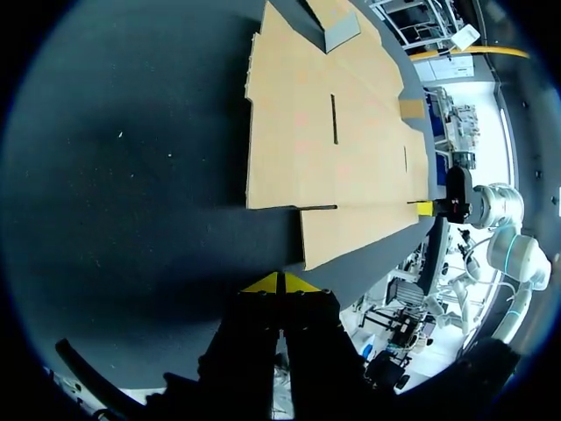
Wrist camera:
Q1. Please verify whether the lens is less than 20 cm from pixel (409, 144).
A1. no

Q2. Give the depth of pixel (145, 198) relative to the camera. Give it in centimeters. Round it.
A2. Somewhere near 6 cm.

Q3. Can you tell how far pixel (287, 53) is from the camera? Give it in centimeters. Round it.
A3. Maybe 9 cm.

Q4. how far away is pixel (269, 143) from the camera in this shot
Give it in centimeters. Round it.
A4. Its depth is about 9 cm.

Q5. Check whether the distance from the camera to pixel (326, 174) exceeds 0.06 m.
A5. yes

